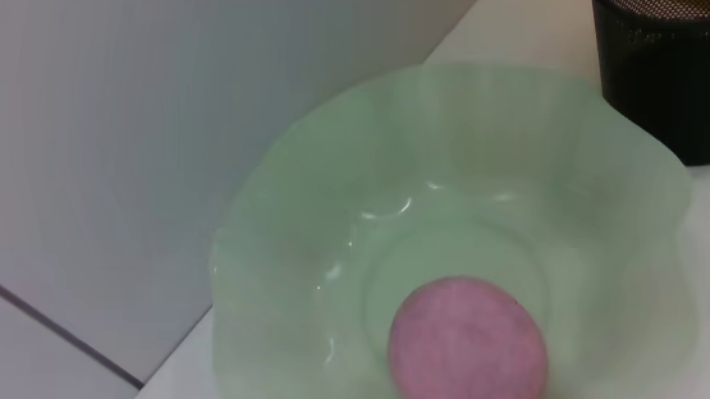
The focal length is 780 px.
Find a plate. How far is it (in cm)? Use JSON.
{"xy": [275, 262], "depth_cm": 40.0}
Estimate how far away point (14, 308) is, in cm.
34.8
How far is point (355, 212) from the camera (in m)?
0.419
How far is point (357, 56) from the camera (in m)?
0.439
